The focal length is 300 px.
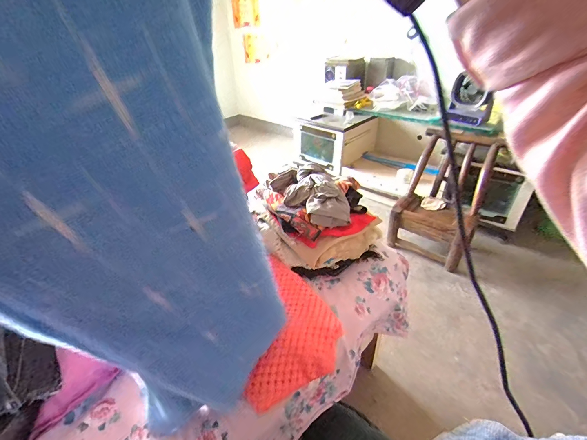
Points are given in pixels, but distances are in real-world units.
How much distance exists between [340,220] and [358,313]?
0.603 feet

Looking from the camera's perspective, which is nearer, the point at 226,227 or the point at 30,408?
the point at 226,227

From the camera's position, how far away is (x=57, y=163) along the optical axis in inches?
6.27

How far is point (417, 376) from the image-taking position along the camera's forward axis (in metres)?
1.00

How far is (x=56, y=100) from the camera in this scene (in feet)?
0.48

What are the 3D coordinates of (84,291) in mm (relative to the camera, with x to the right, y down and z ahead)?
(-139, 47, 202)

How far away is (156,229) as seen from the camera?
20.6cm

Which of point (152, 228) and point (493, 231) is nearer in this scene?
point (152, 228)

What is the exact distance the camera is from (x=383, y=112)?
1.74 meters

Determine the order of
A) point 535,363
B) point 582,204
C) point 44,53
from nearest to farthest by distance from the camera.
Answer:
point 44,53 < point 582,204 < point 535,363

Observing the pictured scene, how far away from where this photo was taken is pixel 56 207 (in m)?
0.17

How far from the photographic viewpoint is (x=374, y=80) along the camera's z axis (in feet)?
6.75

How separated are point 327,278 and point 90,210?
0.52 m

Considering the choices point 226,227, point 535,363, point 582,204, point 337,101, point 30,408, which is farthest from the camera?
point 337,101

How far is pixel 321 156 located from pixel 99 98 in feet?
6.80

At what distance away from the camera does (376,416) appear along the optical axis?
922mm

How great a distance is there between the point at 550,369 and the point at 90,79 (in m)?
1.43

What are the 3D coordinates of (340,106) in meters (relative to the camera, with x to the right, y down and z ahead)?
(0.281, -0.683, 1.830)

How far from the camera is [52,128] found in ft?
0.50

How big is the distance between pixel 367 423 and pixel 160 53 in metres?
0.72

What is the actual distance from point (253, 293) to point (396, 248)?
55.31 inches

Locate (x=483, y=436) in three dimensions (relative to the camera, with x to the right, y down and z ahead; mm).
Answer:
(141, 160, 225)

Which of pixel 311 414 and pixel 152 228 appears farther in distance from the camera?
pixel 311 414
